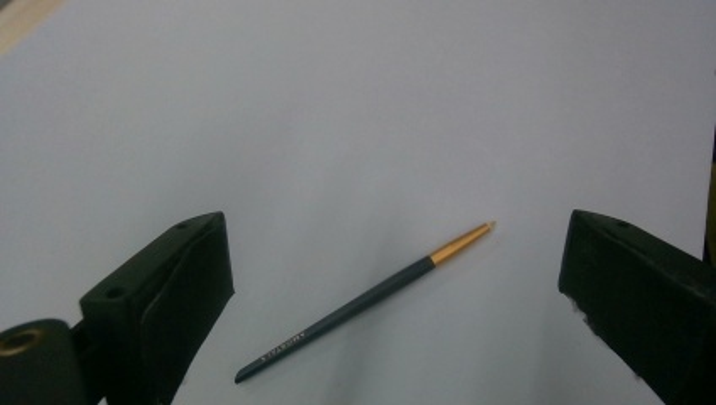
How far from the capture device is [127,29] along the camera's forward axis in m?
0.309

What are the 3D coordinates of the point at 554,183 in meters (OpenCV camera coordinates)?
(0.113, -0.012, 0.211)

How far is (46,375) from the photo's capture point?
0.051 meters

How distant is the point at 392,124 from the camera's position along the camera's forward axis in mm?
240

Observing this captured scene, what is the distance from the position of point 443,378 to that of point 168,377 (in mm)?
136

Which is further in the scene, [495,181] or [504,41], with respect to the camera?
[504,41]

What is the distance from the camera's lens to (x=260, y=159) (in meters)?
0.236

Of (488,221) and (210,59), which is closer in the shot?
(488,221)

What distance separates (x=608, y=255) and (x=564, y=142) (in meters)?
0.168

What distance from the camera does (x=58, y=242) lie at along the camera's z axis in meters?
0.220

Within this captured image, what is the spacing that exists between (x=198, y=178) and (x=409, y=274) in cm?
14.6

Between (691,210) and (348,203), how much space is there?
187 millimetres

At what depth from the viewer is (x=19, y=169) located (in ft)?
0.813

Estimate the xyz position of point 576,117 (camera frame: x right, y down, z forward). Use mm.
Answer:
(138, -54, 231)

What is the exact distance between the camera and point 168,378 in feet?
0.224

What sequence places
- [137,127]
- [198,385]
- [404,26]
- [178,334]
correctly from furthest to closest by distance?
[404,26]
[137,127]
[198,385]
[178,334]

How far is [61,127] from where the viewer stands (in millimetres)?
263

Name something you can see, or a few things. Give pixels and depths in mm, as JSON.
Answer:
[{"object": "thin brush", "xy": [363, 301], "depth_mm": 185}]
